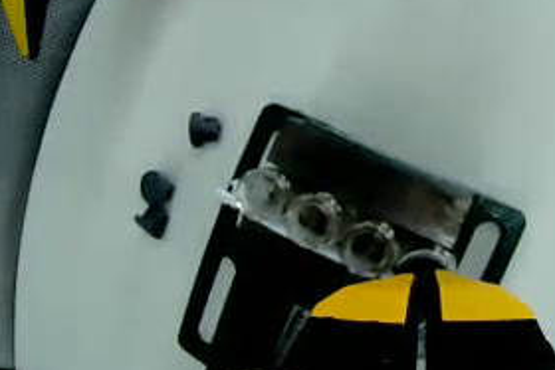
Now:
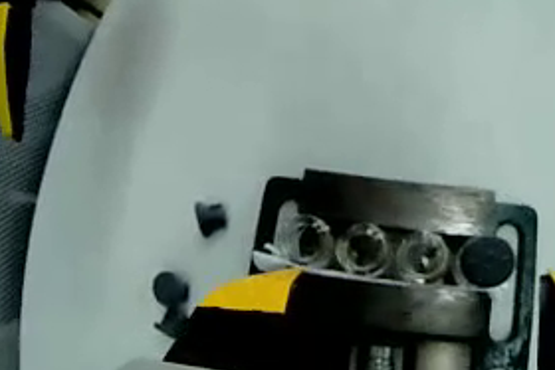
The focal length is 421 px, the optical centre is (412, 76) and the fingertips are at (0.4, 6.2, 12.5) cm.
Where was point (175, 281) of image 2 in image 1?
[160, 181]
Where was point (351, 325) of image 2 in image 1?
[295, 284]
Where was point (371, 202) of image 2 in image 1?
[341, 176]
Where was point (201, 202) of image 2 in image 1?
[198, 113]
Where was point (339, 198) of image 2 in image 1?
[312, 160]
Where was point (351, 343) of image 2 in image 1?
[289, 295]
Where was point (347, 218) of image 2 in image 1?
[313, 183]
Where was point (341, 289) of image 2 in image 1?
[285, 249]
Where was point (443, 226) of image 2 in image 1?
[402, 220]
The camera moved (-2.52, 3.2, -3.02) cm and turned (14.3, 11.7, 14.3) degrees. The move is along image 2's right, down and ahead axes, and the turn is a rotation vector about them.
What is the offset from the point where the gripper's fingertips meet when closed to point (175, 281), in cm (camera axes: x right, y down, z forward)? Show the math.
Same point in image 1: (160, 181)
Lens distortion: large, but it has little effect on this depth
With the camera's turn undone = (160, 181) rotated by (-14.3, -11.7, -14.3) degrees = (40, 427)
Disparity in y = 427 − 281 = 146 px
Pixels from centre = 427 − 76 = 351 px
Depth = (focal length × move down − pixels from centre × move ahead) / disparity = (421 × 3.2 − 351 × (-3.02)) / 146 = (1347.2 − (-1060.02)) / 146 = 2407.22 / 146 = 16.5 cm
Right of the camera ≈ -11.6 cm
Down from the camera ≈ 10.1 cm
From the fingertips = (right, down, depth) − fingertips = (-11.6, 10.1, 16.5) − (0.4, 6.2, 12.5) = (-12.0, 3.9, 4.0) cm
Between the fingers? no
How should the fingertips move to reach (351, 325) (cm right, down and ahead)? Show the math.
Same point in image 1: (295, 284)
Lens distortion: large, but it has little effect on this depth
With the camera's turn undone = (295, 284) rotated by (-14.3, -11.7, -14.3) degrees = (250, 505)
Disparity in y = 505 − 325 = 180 px
Pixels from centre = 505 − 76 = 429 px
Depth = (focal length × move down − pixels from centre × move ahead) / disparity = (421 × 3.2 − 429 × (-3.02)) / 180 = (1347.2 − (-1295.58)) / 180 = 2642.78 / 180 = 14.7 cm
Right of the camera ≈ -2.4 cm
Down from the camera ≈ 10.0 cm
From the fingertips = (right, down, depth) − fingertips = (-2.4, 10.0, 14.7) − (0.4, 6.2, 12.5) = (-2.8, 3.8, 2.2) cm
Between the fingers? no
